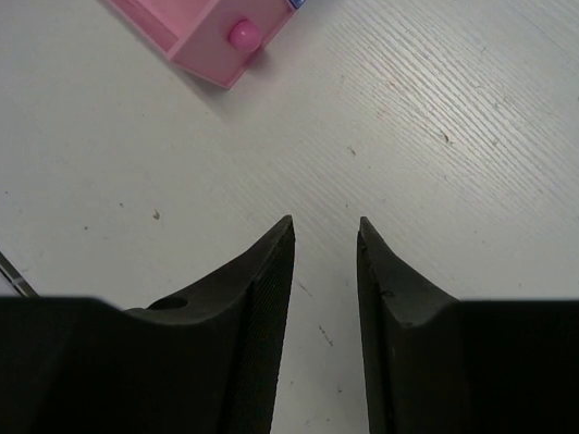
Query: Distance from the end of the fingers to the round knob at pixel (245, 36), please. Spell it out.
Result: one hundred fifty-eight millimetres
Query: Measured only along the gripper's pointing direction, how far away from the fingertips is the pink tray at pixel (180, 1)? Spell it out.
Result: two hundred twelve millimetres
